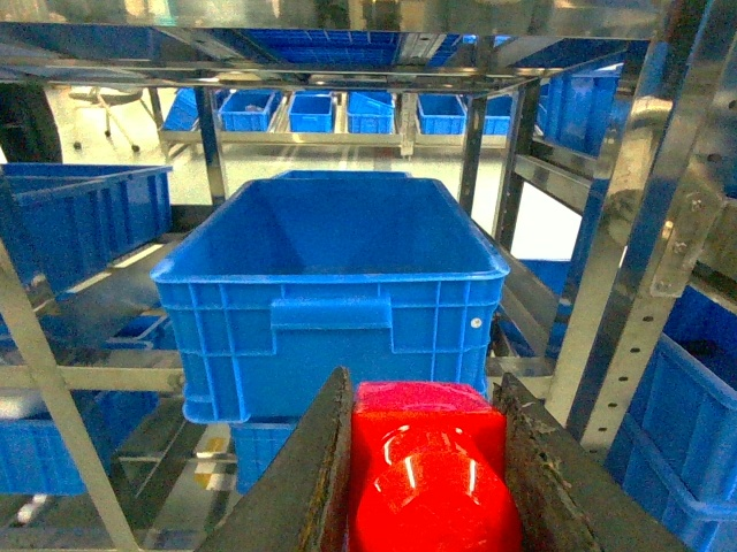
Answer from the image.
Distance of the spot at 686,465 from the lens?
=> 63.6 cm
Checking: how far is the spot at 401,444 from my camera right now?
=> 8.1 cm
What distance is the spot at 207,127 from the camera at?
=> 111.8 cm
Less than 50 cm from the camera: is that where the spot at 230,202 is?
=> nope
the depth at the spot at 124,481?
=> 76.7 cm
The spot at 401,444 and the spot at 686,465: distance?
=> 73.5 cm
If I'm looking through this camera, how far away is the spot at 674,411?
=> 65.7 cm
